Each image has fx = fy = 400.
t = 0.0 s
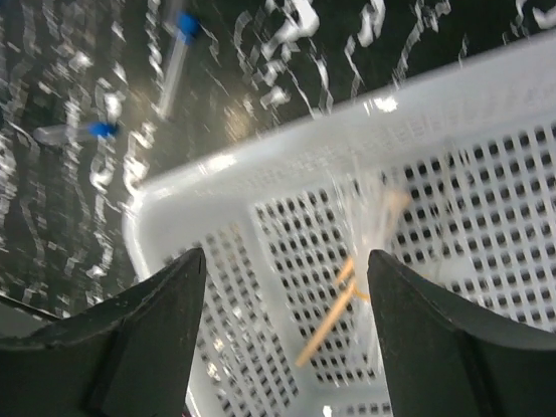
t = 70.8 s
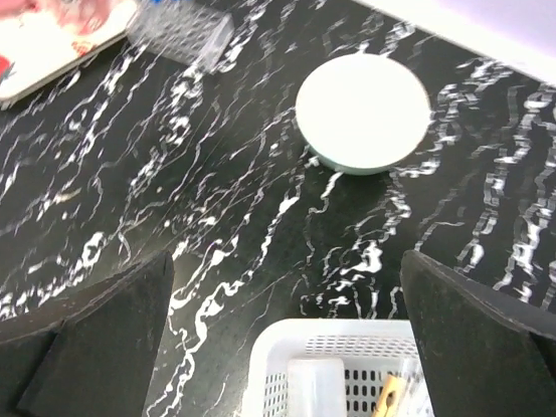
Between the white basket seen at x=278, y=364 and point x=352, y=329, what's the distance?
8.0 centimeters
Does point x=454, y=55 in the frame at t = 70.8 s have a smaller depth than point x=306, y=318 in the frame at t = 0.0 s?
no
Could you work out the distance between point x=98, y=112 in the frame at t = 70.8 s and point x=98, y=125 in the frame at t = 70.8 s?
2.1 centimeters
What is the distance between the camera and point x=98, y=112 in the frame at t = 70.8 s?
56.4 centimeters
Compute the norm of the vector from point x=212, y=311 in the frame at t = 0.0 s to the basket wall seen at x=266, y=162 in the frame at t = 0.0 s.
12.5 centimeters
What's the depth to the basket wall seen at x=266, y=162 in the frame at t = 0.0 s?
23.2 centimeters
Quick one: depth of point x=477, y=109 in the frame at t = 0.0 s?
20.9 centimeters
